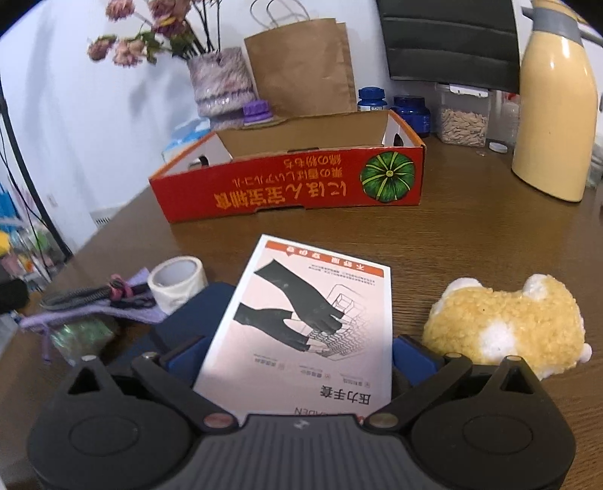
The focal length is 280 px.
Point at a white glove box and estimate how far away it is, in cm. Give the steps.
Pixel: (305, 324)
Edges: (221, 319), (391, 362)
Apparent size = sqrt((391 - 221)^2 + (362 - 319)^2) = 175 px
Physical size: about 8.1 cm
Depth = focal length * physical size / apparent size = 280 * 8.1 / 175 = 13.0 cm
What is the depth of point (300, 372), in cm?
11.1
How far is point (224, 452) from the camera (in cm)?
4.4
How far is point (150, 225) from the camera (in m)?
0.36
